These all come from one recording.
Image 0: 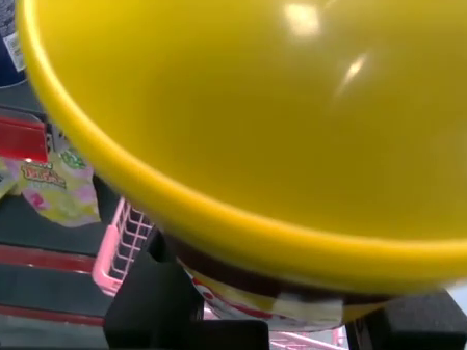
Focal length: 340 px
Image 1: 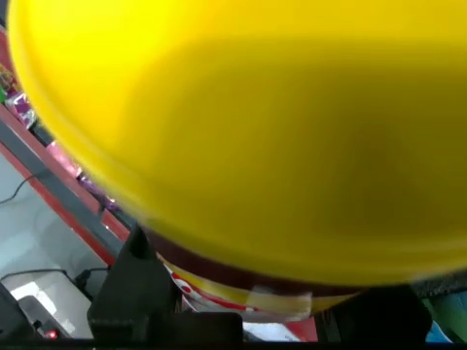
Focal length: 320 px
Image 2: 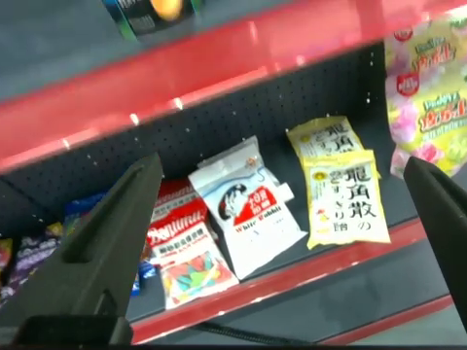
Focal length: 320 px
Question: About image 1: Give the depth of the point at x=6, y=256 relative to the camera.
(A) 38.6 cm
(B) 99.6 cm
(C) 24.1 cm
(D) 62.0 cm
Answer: B

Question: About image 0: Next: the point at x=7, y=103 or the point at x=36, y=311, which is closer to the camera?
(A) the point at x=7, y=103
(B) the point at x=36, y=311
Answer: A

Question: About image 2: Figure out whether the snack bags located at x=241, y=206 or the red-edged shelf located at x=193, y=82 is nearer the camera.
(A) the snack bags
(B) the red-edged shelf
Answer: B

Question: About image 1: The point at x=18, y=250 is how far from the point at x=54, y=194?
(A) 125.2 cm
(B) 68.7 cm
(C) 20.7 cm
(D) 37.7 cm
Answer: C

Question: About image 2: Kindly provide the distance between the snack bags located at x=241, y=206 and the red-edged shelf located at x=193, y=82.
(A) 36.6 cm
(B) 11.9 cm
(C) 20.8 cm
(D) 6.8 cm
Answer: A

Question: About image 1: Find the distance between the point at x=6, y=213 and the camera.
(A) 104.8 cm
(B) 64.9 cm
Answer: A

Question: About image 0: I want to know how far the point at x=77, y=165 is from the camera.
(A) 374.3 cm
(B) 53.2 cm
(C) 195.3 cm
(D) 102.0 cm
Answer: B

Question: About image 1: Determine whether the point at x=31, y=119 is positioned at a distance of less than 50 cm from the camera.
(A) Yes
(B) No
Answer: B

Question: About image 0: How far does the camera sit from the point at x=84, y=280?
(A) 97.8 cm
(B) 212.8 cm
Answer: A

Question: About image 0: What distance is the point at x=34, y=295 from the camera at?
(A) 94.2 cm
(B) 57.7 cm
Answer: A

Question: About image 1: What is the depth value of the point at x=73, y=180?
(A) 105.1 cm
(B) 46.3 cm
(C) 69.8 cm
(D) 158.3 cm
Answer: C

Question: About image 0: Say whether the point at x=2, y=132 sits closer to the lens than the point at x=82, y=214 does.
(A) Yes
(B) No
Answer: A

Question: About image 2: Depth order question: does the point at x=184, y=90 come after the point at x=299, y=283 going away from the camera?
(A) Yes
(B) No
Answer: B

